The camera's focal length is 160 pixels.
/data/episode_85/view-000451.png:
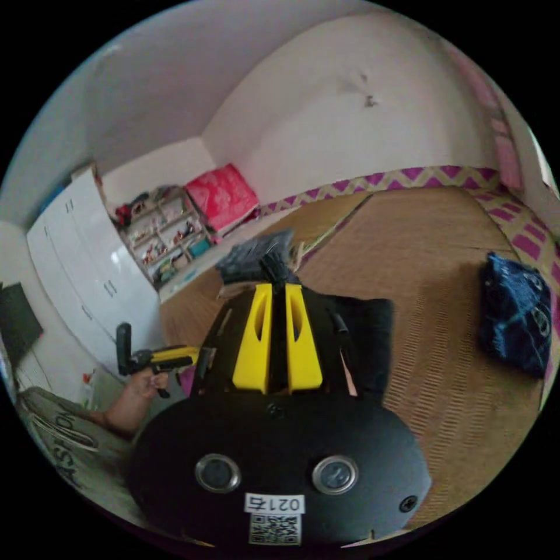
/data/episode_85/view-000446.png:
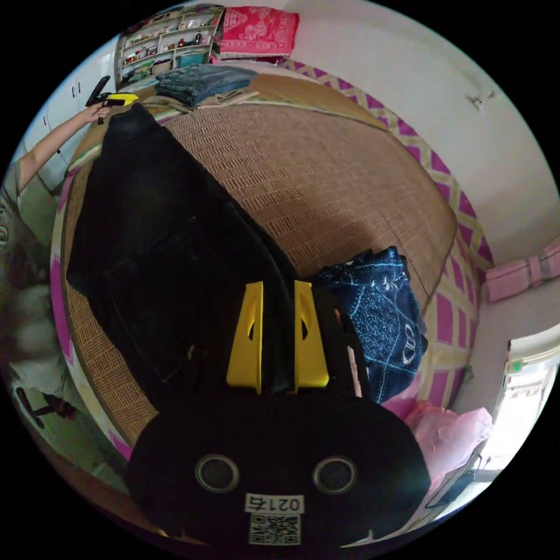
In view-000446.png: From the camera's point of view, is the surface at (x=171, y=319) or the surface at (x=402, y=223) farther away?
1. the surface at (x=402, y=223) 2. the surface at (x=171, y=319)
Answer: 1.
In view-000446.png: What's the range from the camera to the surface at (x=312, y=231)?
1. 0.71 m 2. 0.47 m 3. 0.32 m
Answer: 3.
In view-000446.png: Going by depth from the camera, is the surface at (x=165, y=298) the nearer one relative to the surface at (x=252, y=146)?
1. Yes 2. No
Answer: 1.
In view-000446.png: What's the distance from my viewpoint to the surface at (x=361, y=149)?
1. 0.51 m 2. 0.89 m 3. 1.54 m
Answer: 1.
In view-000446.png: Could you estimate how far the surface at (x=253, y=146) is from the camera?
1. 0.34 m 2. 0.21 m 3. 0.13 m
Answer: 1.
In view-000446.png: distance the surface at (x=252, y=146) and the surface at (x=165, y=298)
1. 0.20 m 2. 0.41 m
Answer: 2.
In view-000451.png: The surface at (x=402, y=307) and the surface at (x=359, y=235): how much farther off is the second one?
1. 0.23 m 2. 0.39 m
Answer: 2.
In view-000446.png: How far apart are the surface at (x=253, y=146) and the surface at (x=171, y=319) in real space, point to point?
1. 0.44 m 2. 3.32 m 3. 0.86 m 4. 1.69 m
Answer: 1.
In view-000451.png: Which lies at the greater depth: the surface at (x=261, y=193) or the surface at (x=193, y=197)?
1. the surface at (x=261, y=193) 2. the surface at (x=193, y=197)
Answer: 1.
